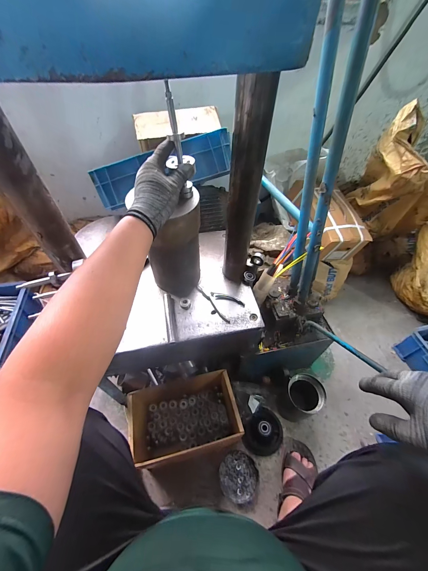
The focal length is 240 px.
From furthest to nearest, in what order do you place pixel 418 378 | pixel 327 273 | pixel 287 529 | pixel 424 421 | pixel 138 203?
pixel 327 273 → pixel 287 529 → pixel 138 203 → pixel 418 378 → pixel 424 421

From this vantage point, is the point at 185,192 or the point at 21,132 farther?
the point at 21,132

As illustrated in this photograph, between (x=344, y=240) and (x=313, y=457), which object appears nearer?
(x=313, y=457)

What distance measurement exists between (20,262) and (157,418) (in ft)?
2.765

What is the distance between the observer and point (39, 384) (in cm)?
22.2

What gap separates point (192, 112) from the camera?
2.372 ft

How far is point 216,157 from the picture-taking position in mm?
721

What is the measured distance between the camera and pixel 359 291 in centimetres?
124.8

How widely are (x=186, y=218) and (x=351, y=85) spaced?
1.129ft

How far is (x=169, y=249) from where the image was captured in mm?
514

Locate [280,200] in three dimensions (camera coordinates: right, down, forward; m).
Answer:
(0.208, -0.264, 0.734)

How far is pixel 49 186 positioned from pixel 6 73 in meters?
0.873

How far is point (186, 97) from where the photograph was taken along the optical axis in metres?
0.842

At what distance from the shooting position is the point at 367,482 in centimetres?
38.8

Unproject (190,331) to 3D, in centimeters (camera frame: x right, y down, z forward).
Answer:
(-5.6, 11.3, 57.9)

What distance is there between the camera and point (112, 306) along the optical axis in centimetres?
30.4

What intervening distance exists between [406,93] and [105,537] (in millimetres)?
1700

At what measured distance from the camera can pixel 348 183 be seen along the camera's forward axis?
1.295 meters

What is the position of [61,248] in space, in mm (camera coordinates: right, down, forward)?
(-317, -77, 492)

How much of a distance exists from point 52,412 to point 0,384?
0.052m

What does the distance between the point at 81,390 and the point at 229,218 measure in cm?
42.7

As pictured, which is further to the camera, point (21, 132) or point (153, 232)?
point (21, 132)

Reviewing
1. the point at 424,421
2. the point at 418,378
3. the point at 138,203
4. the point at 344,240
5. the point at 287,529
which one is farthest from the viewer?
the point at 344,240
